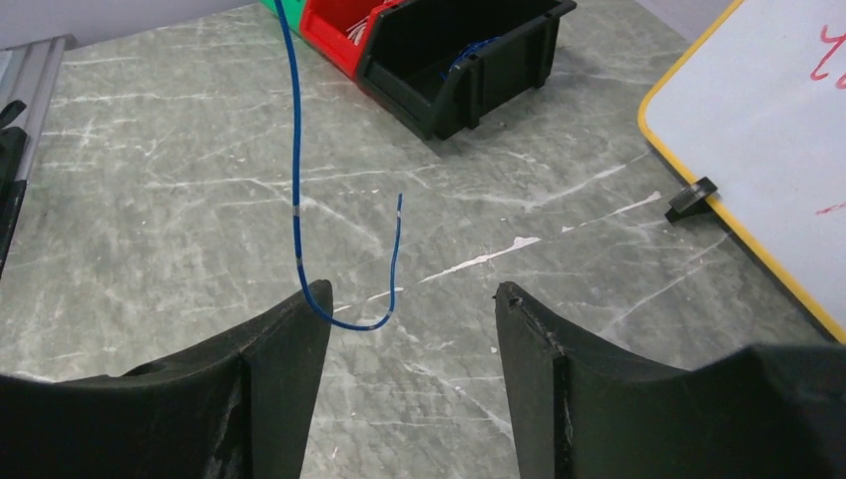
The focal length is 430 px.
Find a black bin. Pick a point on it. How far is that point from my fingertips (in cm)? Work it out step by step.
Where the fingertips would meet: pixel (413, 292), depth ≈ 14.9 cm
Black bin: pixel (427, 47), depth ≈ 45.9 cm
Ahead = object depth - fingertip depth = 45.9 - 14.9 = 31.0 cm
Right of the fingertips ≈ 0.2 cm
Down from the fingertips ≈ -22.0 cm
Straight-line distance = √(ahead² + right² + down²) = √(31.0² + 0.2² + (-22.0)²) = 38.0 cm
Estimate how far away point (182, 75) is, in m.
0.51
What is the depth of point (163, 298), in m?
0.34
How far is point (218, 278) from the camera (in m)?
0.34
